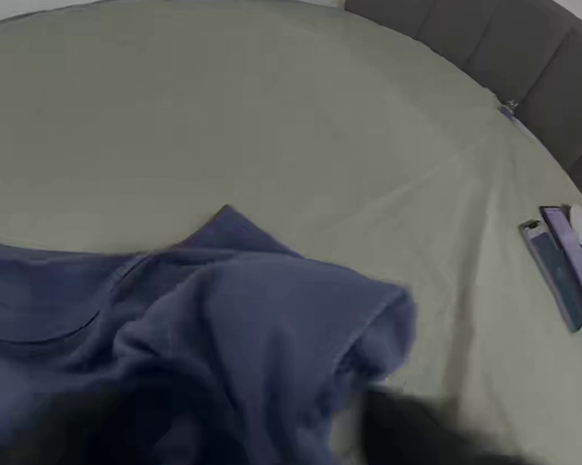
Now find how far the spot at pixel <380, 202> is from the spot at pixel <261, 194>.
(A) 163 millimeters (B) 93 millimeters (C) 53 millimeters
(B) 93 millimeters
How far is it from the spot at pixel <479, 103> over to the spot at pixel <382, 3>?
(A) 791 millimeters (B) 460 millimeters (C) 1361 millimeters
(B) 460 millimeters
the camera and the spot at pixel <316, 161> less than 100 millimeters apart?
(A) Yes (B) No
(B) No
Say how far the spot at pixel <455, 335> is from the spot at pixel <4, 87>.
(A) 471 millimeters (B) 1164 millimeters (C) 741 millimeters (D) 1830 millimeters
(A) 471 millimeters
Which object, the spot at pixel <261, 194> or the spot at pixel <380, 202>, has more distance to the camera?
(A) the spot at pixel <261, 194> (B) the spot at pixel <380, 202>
(B) the spot at pixel <380, 202>
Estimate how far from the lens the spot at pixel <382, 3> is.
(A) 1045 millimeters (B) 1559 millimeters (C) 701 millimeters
(C) 701 millimeters
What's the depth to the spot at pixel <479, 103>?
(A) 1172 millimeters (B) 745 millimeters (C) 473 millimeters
(C) 473 millimeters
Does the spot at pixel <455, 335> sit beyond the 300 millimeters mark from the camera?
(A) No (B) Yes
(A) No
